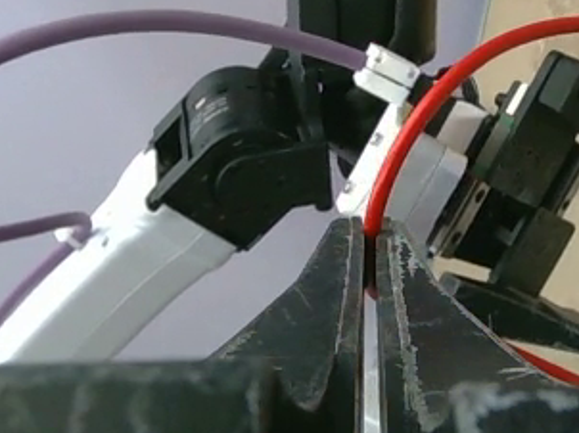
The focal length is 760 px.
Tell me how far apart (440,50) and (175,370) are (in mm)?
881

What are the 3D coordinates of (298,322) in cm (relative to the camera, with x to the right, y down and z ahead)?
(0.1, 1.3, 9.4)

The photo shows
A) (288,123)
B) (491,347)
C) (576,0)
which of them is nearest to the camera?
(491,347)

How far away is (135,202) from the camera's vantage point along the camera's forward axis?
1.258 feet

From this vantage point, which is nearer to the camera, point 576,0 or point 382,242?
point 382,242

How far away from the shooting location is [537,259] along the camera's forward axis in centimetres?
34.2

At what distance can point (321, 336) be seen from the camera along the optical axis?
89 millimetres

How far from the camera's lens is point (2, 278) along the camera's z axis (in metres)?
0.747

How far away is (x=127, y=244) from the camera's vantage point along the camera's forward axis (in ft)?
1.244

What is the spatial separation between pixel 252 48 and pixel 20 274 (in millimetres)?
318

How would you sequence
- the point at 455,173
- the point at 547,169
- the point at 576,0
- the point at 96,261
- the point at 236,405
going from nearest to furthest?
the point at 236,405 → the point at 455,173 → the point at 547,169 → the point at 96,261 → the point at 576,0

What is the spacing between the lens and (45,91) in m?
0.738

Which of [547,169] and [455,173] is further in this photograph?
[547,169]

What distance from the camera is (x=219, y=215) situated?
0.369 metres

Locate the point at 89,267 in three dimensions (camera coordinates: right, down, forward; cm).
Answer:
(-9.8, 2.4, 39.0)

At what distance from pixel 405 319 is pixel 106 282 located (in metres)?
0.317

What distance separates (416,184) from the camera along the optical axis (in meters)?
0.261

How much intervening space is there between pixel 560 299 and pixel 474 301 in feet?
1.193

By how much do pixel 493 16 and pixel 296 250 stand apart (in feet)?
1.106

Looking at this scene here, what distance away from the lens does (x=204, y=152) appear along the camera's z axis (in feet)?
1.139

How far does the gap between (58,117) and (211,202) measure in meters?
0.432

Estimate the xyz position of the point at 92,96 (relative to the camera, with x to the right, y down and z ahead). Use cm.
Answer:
(-18.9, -11.8, 75.2)
